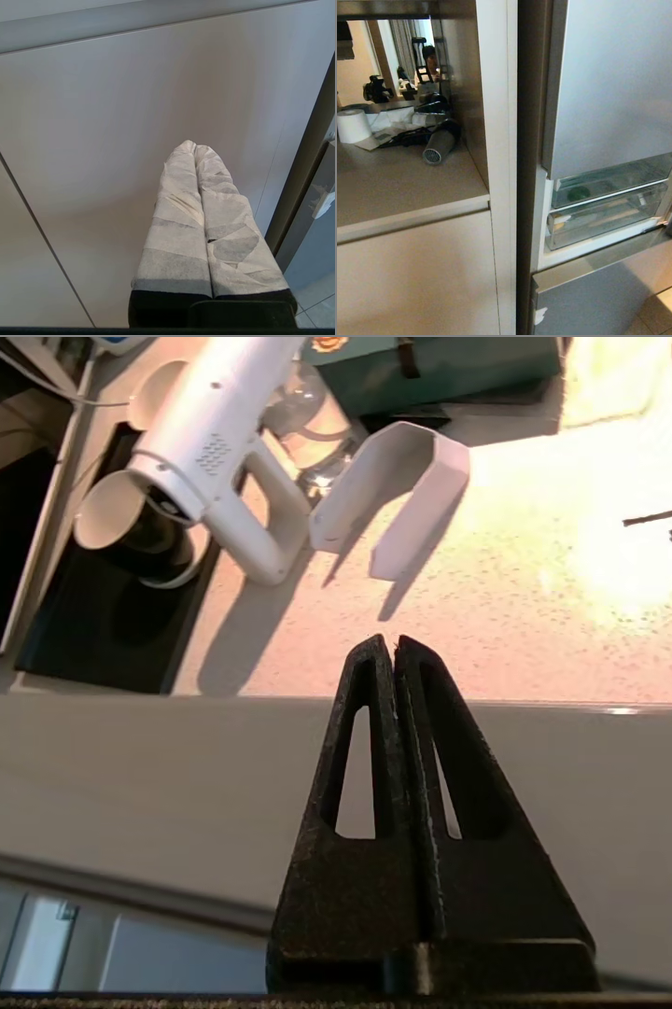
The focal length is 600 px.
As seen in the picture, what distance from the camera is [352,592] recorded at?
0.588m

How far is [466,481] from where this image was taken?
0.578m

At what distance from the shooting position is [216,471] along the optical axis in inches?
19.76

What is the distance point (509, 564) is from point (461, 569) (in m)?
0.042

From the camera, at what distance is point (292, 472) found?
0.629 metres

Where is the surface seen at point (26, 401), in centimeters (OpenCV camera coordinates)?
(-41.1, -36.1, 80.6)

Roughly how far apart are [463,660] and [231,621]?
25.7 centimetres

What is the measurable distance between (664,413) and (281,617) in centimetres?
38.7

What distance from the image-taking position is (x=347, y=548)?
607 millimetres

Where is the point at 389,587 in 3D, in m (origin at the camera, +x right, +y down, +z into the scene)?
(0.050, -0.080, 0.571)

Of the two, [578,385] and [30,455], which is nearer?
[578,385]

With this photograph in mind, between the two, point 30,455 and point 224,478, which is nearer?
point 224,478

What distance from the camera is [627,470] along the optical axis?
0.511 m

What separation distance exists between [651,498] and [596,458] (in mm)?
63

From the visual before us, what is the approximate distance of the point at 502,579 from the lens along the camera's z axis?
524mm

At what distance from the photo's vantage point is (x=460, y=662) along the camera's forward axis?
0.510 m

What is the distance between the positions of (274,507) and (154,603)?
0.193 metres

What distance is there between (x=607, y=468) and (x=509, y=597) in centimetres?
14.1

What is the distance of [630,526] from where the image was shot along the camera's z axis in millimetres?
492

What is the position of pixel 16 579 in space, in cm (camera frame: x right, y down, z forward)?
(-41.0, -12.0, 78.0)
